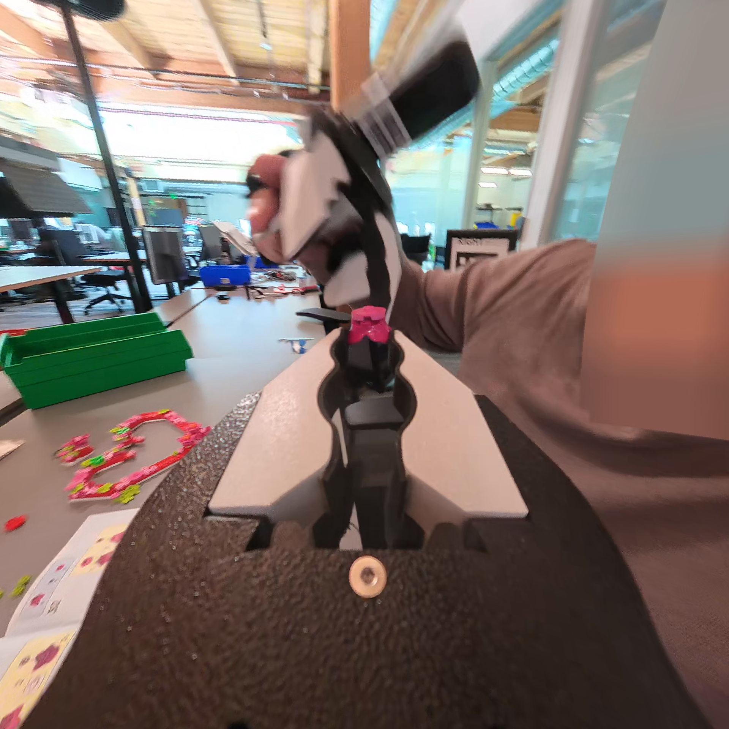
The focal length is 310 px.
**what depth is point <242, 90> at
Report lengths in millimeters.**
4954 millimeters

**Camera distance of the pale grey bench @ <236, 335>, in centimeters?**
106 centimeters

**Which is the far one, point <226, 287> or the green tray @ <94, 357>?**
point <226, 287>

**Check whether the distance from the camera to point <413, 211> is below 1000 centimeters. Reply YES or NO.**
YES

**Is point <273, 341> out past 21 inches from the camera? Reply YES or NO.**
YES

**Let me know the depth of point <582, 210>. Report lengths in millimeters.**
1908 millimeters

